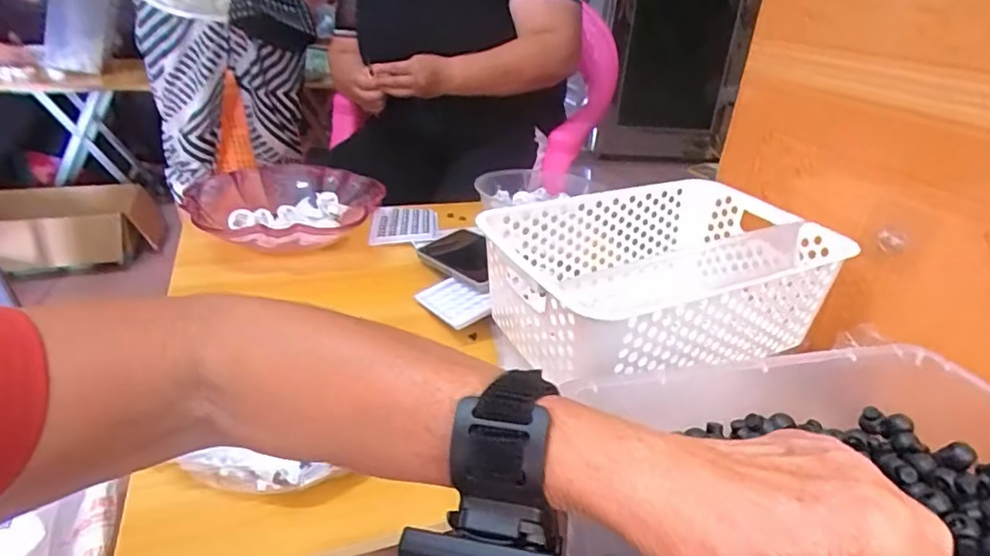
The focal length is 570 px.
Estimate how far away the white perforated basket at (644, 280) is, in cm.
56.5
